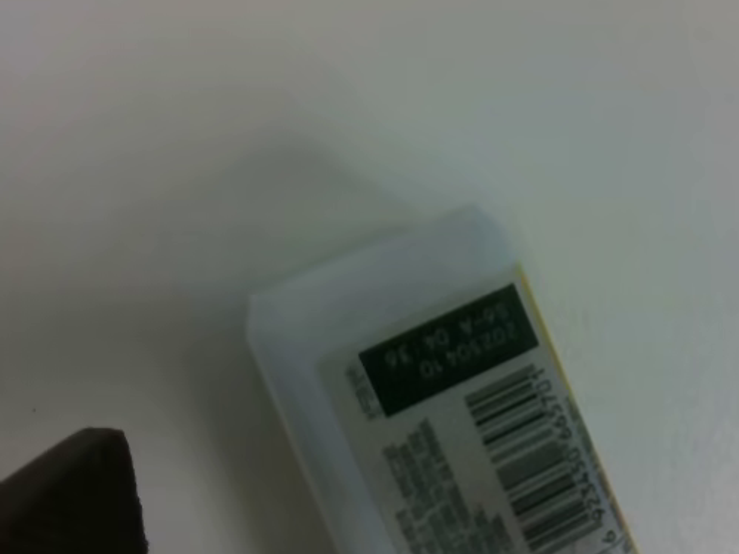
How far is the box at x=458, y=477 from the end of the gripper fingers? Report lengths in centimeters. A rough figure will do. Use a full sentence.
The gap from the gripper tips to the box at x=458, y=477 is around 1 centimeter.
